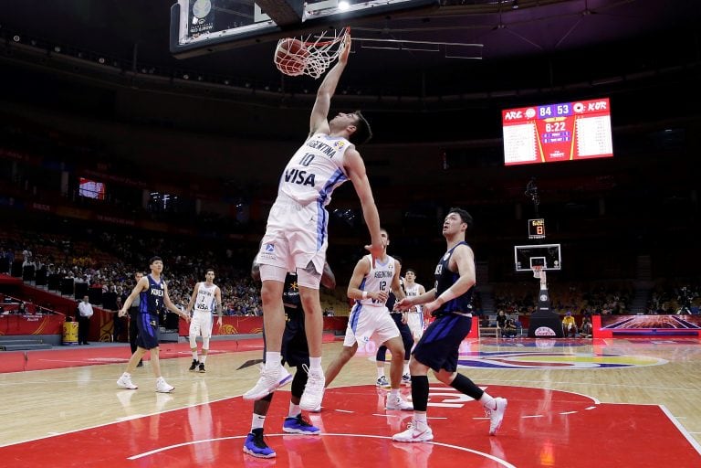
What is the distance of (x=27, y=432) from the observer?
15.8ft

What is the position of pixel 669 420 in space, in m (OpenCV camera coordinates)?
(2.98, 1.74, 5.21)

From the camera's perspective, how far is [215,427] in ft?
16.3

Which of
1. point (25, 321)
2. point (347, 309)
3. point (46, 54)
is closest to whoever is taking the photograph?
point (25, 321)

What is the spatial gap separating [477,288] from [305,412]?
1314 inches

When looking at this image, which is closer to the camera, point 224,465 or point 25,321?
point 224,465

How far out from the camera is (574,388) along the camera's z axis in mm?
7723

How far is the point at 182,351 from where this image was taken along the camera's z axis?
1650 centimetres

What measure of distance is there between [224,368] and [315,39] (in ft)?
24.8

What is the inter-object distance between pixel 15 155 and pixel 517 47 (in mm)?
25628

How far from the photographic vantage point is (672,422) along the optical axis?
200 inches

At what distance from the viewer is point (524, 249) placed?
26.1 metres

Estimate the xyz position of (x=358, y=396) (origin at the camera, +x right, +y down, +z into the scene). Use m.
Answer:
(0.10, 2.06, 7.08)

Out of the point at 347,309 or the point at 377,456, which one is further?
the point at 347,309

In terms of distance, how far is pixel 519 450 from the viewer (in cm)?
409

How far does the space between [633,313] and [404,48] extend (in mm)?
20120

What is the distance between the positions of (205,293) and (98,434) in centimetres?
714

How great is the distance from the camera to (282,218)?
392cm

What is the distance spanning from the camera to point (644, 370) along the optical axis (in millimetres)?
10172

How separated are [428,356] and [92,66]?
2703 cm

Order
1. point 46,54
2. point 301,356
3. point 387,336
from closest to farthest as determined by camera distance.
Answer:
point 301,356 → point 387,336 → point 46,54

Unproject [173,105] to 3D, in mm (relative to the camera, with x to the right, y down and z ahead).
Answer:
(-10929, -7935, 34469)
